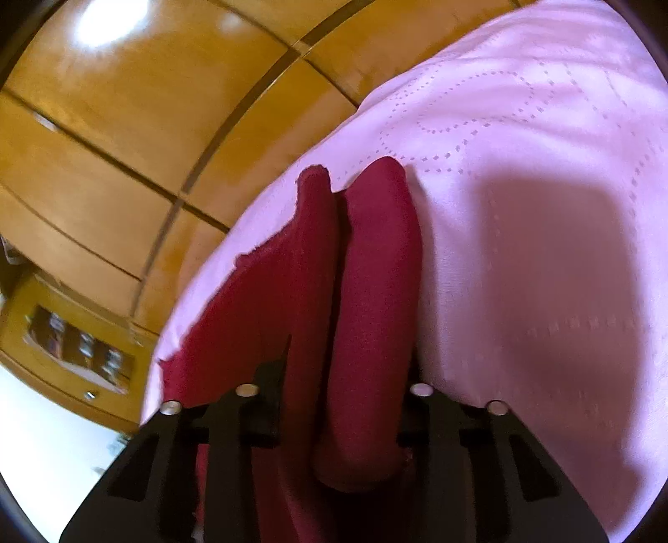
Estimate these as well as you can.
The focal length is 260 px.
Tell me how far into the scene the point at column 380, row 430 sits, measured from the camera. 67 mm
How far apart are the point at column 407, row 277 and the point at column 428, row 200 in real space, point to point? 57 mm
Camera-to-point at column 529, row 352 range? 69 mm
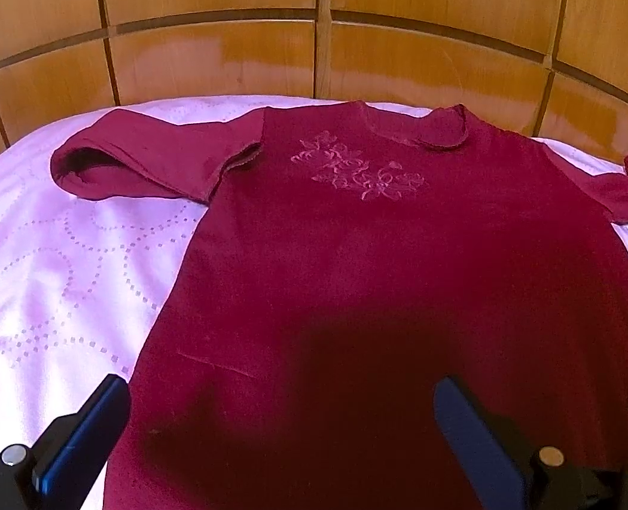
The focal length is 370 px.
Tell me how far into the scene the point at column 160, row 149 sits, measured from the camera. 318 mm
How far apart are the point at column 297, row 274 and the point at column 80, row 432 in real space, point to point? 182 mm
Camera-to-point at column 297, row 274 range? 243 mm
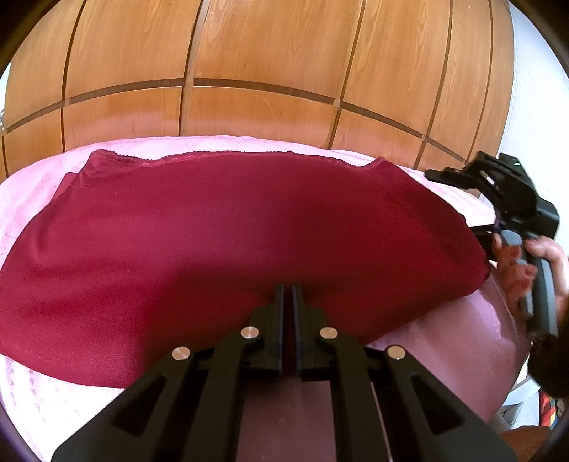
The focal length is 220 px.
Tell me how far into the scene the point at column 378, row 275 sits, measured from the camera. 142 mm
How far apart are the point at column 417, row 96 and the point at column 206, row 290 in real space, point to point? 807 mm
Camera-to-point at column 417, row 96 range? 515 mm
